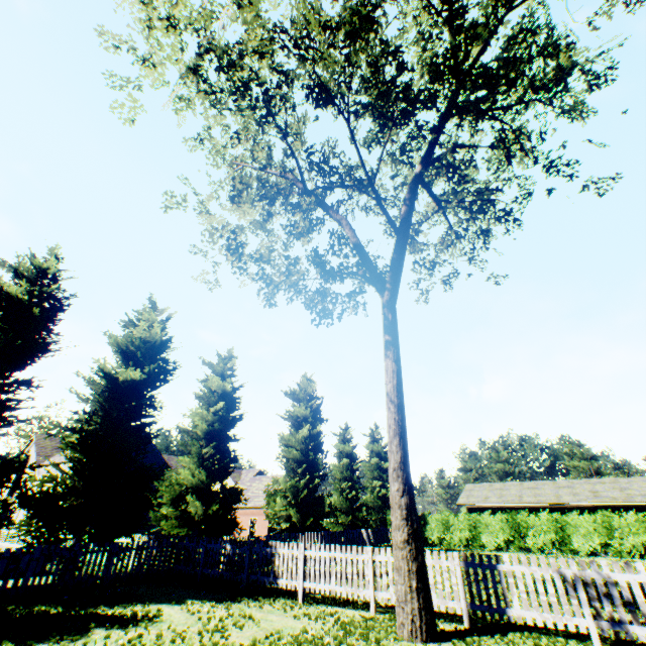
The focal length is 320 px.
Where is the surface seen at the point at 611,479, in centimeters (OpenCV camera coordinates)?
(2752, 1499, 3084)

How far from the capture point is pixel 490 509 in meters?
31.5

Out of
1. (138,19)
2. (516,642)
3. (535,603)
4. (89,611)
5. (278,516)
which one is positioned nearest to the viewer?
(516,642)

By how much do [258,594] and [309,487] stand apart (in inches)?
612

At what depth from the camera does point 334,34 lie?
9.57 m

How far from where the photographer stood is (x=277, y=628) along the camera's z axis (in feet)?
23.9

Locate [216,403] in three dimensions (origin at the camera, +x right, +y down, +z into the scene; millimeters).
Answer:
(-6939, 5229, 21047)

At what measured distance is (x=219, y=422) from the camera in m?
19.9

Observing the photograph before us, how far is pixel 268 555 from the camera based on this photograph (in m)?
11.2

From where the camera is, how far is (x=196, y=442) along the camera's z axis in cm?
1917

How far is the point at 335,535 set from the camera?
79.3ft

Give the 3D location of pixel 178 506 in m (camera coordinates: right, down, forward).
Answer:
(-8.13, 10.29, 18.14)

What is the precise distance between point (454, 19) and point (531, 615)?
16.0m

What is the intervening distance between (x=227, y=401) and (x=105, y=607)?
12976 mm

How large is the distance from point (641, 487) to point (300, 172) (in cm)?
3801

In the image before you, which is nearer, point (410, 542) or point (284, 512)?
point (410, 542)

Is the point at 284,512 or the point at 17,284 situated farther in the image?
the point at 284,512

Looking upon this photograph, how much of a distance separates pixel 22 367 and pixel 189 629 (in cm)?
1199

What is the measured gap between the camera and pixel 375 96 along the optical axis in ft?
42.0

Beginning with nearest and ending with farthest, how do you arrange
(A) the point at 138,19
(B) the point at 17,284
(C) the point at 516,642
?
(C) the point at 516,642
(A) the point at 138,19
(B) the point at 17,284

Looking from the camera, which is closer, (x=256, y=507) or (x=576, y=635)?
(x=576, y=635)

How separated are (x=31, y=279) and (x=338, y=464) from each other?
2831cm

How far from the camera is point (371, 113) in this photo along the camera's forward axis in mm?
12680
